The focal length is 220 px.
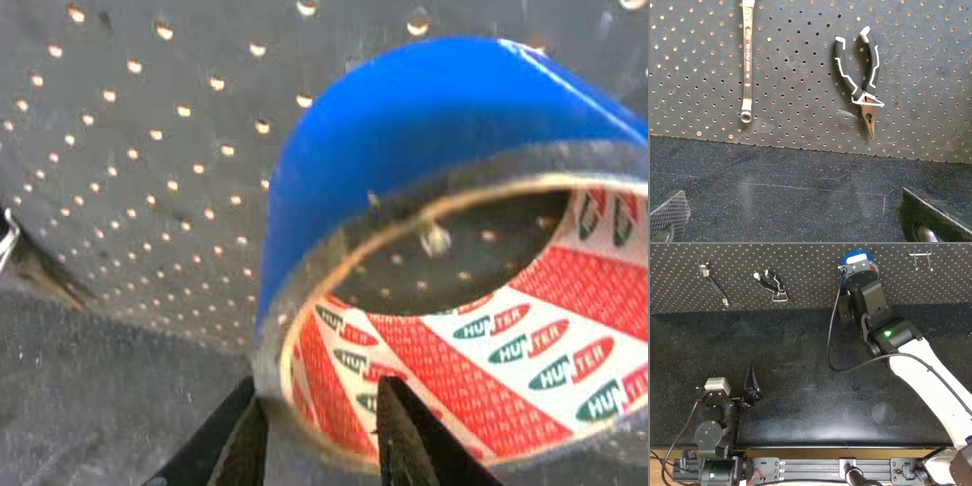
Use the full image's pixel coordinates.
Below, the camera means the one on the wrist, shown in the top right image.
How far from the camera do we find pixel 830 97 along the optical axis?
0.334 meters

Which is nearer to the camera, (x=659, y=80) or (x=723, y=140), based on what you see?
(x=659, y=80)

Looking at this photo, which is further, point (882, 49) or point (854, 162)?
point (854, 162)

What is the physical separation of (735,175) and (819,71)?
0.190m

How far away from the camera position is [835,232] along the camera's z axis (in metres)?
0.249

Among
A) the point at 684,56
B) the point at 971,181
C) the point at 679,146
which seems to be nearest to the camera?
the point at 684,56

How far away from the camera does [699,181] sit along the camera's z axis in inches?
10.69

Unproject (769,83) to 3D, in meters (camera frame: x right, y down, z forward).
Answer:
(-0.061, -0.055, 0.315)

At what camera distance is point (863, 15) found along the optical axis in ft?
0.953

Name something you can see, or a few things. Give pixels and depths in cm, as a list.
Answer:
- wrench (746, 60): 28.9 cm
- dark tabletop (779, 181): 29.7 cm

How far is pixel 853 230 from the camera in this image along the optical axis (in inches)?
10.02

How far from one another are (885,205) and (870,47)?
8.17 inches

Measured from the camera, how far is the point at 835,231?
0.817ft

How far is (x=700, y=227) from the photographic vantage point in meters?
0.221

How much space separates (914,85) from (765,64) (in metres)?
0.222

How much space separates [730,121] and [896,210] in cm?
26.6

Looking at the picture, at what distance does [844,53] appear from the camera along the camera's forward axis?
29.8 cm

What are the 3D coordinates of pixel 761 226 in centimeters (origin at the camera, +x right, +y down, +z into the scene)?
(-5.5, 11.8, 23.6)
